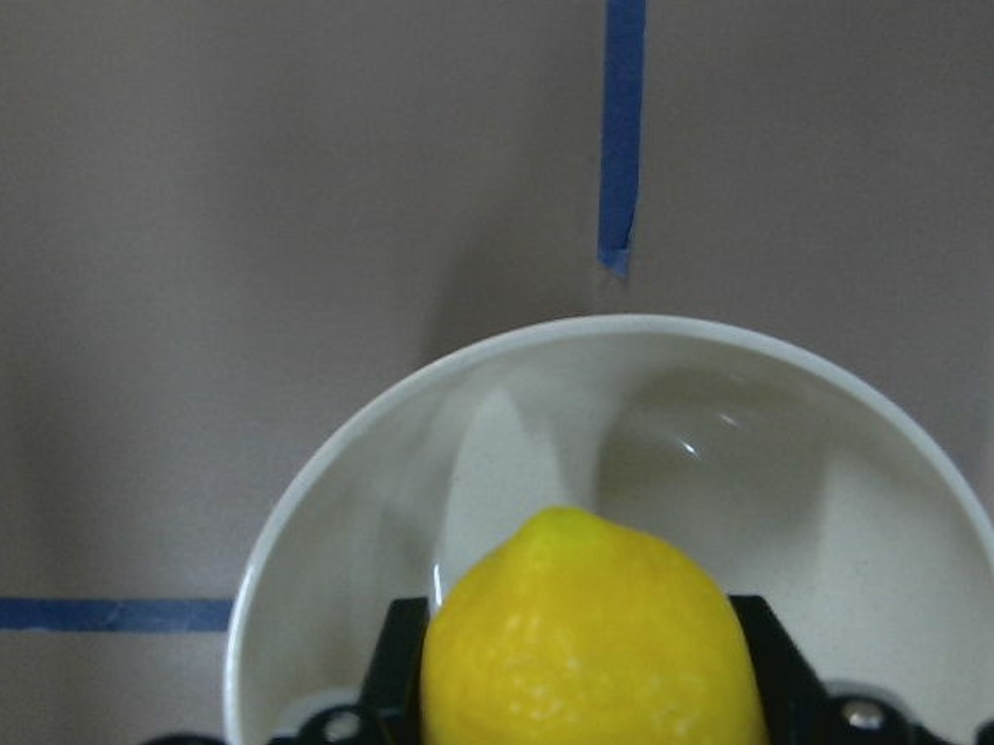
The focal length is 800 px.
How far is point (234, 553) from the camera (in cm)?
22.2
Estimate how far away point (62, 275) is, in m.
0.210
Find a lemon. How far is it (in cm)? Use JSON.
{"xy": [584, 642], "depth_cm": 12.6}
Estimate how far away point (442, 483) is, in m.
0.210
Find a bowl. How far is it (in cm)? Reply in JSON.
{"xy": [721, 440], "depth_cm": 21.5}
